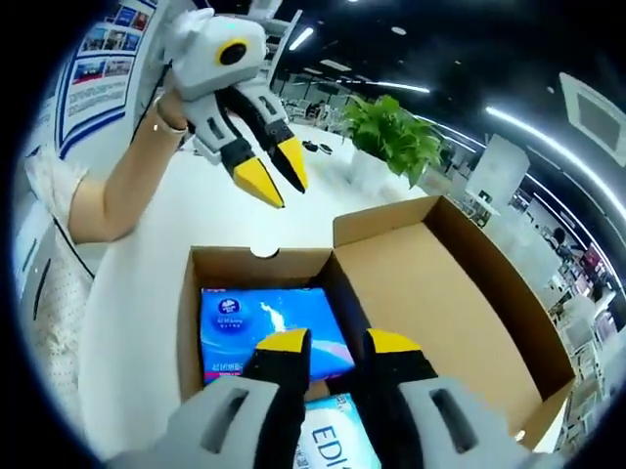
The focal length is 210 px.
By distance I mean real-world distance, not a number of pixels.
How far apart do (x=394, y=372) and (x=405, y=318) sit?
11.0 cm

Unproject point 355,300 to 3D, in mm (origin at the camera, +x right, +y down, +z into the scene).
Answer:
(24, 58, 184)

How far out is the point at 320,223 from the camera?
43.2 cm

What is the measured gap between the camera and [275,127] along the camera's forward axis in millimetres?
153

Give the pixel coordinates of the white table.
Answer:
[147, 264]

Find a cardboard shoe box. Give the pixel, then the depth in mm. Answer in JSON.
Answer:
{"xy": [469, 293], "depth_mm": 174}

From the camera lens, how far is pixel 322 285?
0.238m

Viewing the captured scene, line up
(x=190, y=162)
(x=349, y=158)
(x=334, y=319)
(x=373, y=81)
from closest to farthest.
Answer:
(x=334, y=319) → (x=190, y=162) → (x=349, y=158) → (x=373, y=81)

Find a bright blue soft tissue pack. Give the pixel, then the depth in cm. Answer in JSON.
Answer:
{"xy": [256, 327], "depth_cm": 15.7}

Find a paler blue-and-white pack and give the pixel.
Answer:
(328, 445)

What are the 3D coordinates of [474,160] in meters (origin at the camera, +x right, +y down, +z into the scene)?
(3.825, -2.042, 4.141)

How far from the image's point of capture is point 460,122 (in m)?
3.901

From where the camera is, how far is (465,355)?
0.428 ft

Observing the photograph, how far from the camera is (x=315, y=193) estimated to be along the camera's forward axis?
538 millimetres

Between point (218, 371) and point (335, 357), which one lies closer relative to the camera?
point (218, 371)

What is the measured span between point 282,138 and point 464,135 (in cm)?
589.0

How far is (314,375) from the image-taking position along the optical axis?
0.477 ft

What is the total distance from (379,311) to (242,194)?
1.229 ft

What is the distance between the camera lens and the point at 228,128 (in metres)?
0.135

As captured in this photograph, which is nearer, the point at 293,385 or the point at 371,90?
the point at 293,385

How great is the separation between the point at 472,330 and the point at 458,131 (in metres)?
5.845

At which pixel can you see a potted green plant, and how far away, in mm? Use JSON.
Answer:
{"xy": [396, 137], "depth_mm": 538}
